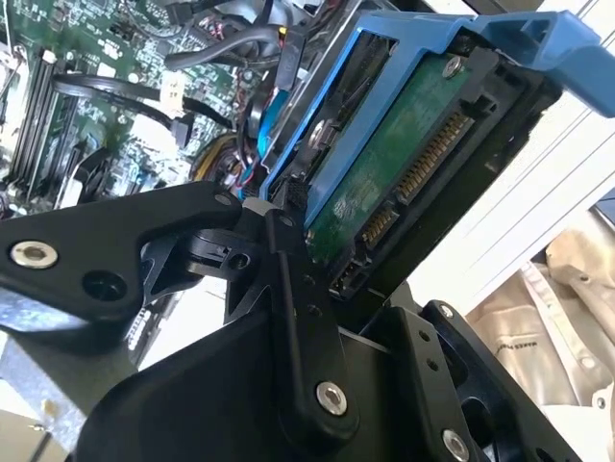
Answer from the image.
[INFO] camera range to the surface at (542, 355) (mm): 591
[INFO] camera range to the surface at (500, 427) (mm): 89
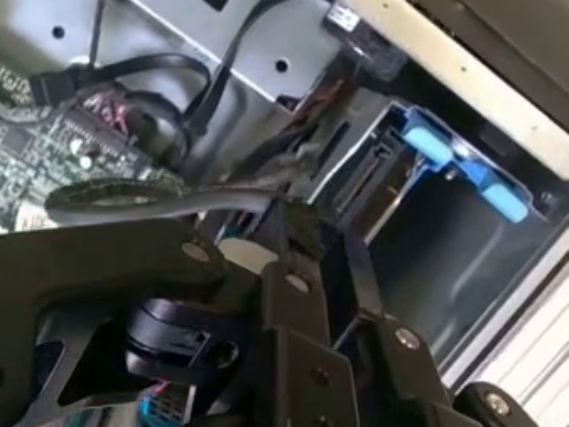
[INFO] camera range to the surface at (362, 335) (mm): 124
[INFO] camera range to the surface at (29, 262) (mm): 87
